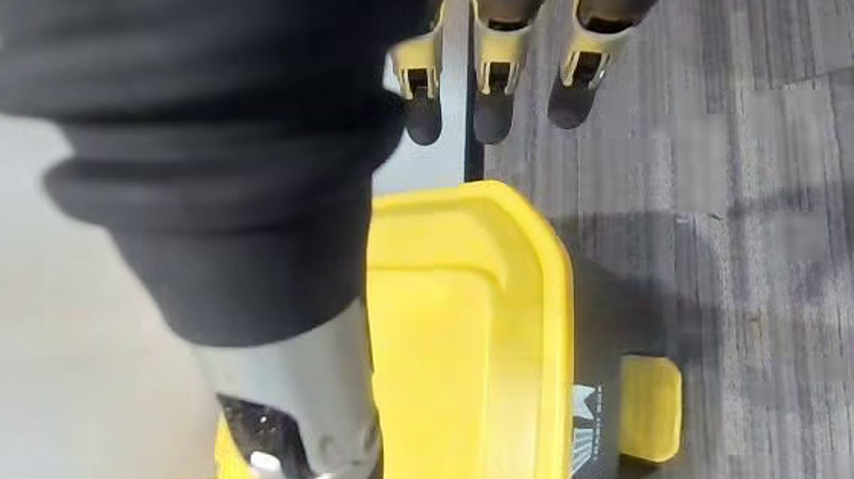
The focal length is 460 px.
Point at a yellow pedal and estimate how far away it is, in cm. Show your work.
Location: (646, 411)
Edge pixels: (651, 356), (651, 461)
Apparent size = 461 - 356 = 105 px
True size ~ 12.2 cm
Distance from the camera = focal length * true size / apparent size = 460 * 12.2 / 105 = 53.4 cm
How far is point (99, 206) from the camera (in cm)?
4.9
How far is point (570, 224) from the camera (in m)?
0.718
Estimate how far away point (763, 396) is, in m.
0.519
